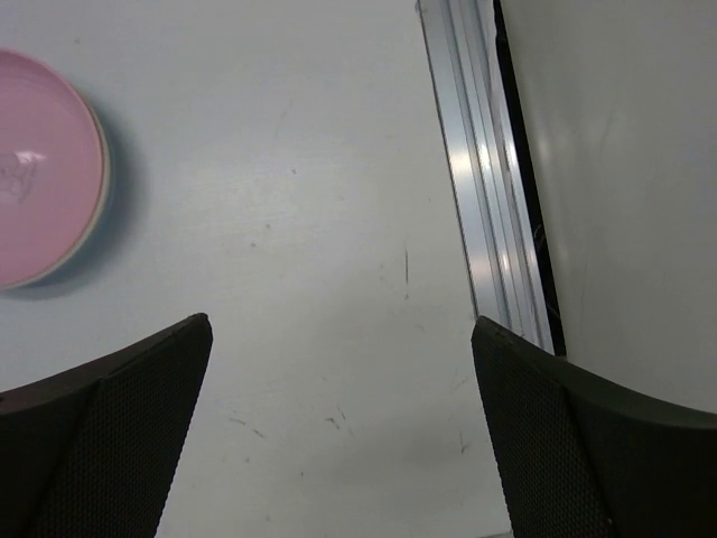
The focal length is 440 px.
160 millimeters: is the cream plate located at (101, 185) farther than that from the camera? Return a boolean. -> True
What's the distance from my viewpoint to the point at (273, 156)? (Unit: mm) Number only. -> 410
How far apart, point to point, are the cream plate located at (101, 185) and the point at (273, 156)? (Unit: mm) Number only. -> 149
